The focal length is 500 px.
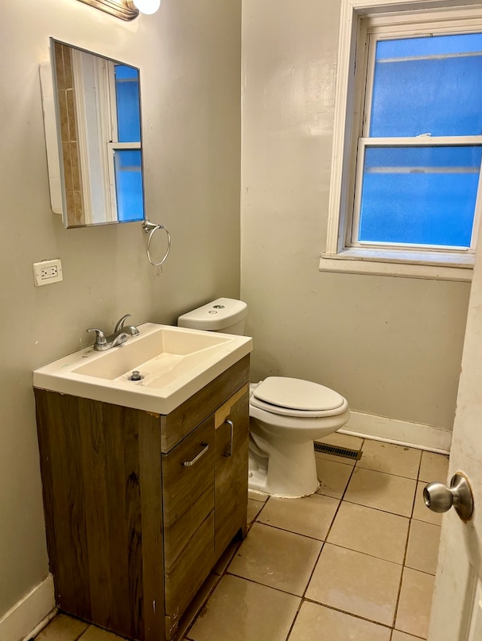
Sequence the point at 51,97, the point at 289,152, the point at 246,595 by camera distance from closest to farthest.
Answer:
the point at 51,97 < the point at 246,595 < the point at 289,152

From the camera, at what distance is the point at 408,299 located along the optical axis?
2555 millimetres

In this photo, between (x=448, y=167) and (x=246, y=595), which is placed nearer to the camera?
(x=246, y=595)

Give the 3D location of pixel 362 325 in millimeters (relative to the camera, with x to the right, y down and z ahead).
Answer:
(648, 25, 2681)

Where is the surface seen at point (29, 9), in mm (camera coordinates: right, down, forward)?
(-566, -836, 1347)

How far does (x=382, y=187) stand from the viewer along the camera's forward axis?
264 cm

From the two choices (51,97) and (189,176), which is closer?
(51,97)

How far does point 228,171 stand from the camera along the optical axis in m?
2.60

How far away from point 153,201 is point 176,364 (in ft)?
2.16

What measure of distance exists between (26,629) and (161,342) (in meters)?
1.01

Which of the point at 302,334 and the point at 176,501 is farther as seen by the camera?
the point at 302,334

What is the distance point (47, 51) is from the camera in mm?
1416

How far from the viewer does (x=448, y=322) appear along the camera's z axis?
251cm

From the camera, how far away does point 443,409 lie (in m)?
2.62

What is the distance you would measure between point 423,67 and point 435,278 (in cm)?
103

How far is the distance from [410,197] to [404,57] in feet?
2.22

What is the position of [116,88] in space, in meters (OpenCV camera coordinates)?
(-0.41, -0.76, 1.65)

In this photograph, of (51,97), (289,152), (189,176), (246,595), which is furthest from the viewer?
(289,152)

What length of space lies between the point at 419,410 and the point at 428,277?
0.72 meters

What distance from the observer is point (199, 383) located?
59.5 inches

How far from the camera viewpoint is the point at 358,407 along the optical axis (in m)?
2.80

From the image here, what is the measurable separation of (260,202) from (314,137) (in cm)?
44

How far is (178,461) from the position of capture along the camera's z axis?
144cm
